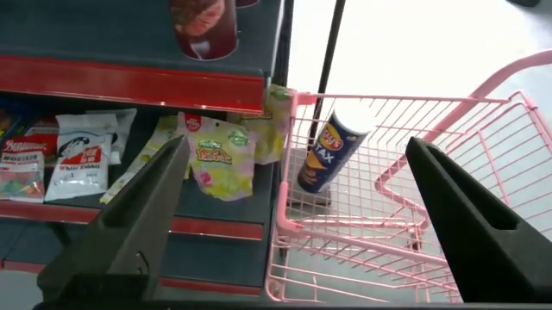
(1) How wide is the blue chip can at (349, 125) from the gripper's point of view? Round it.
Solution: 6 cm
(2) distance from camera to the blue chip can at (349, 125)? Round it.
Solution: 42 cm
